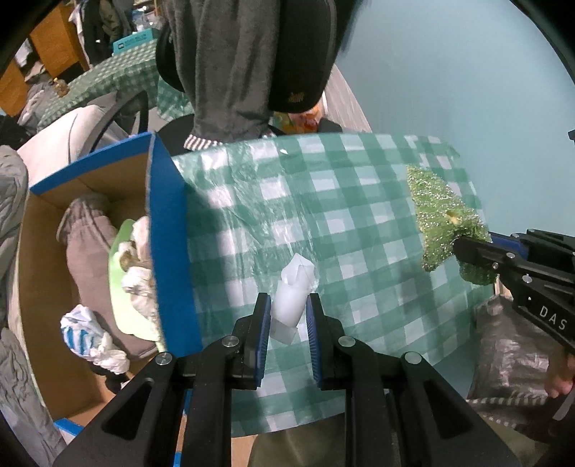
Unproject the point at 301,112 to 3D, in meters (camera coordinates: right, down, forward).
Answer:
(0.037, -0.330, 0.488)

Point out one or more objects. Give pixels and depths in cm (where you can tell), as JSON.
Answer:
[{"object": "pale blue wall", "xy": [449, 72]}, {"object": "white wad", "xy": [289, 302], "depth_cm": 11.9}]

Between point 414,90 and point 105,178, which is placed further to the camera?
point 414,90

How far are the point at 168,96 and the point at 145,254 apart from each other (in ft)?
4.54

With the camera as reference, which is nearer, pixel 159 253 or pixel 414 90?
pixel 159 253

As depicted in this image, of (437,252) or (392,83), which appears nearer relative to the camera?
(437,252)

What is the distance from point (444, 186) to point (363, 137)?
9.18 inches

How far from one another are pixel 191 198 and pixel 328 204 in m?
0.18

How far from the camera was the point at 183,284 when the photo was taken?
20.8 centimetres

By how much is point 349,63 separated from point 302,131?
1.297 ft

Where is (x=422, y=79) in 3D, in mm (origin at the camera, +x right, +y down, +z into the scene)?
(362, -434, 380)

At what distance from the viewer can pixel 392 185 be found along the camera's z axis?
30.8cm

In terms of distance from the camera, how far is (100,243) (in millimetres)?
192

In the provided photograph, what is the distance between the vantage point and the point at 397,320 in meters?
0.26

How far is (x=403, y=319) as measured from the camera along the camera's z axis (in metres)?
0.26

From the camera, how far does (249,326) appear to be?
94 mm

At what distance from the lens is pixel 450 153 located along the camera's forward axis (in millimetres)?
347

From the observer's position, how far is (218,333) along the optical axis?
0.23 meters
